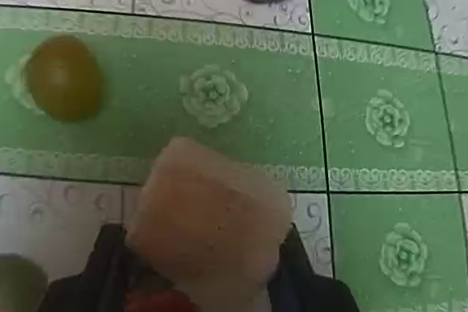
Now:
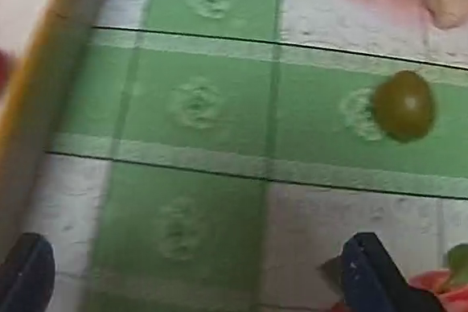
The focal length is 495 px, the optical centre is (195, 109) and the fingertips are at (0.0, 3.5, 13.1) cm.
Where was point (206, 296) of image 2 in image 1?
out of view
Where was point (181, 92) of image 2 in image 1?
out of view
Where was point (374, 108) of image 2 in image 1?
[29, 78]
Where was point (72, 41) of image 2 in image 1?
out of view
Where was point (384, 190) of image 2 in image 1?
[49, 176]
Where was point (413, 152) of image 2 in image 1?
[89, 128]
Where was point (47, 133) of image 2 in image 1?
out of view
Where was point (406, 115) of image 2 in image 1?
[57, 86]
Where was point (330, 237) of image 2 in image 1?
out of view
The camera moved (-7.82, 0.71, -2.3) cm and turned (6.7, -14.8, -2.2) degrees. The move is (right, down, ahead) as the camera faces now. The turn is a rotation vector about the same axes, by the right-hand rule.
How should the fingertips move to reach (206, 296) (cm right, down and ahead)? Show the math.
Match in image 1: out of view, so can't triangulate
Depth ≈ 15.9 cm
Right of the camera ≈ 0.4 cm
Down from the camera ≈ 6.3 cm
Offset = (right, down, depth) - fingertips = (0.4, 6.3, 15.9) - (0.0, 3.5, 13.1) = (0.4, 2.8, 2.8) cm
Between the fingers? no
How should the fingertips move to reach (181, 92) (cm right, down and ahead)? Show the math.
Match in image 1: out of view, so can't triangulate
Depth ≈ 19.7 cm
Right of the camera = (x - centre x) · depth / focal length = (181 - 195) · 19.7 / 495 = -0.6 cm
Down from the camera = (y - centre y) · depth / focal length = (92 - 109) · 19.7 / 495 = -0.7 cm
Offset = (right, down, depth) - fingertips = (-0.6, -0.7, 19.7) - (0.0, 3.5, 13.1) = (-0.6, -4.2, 6.6) cm
Between the fingers? no
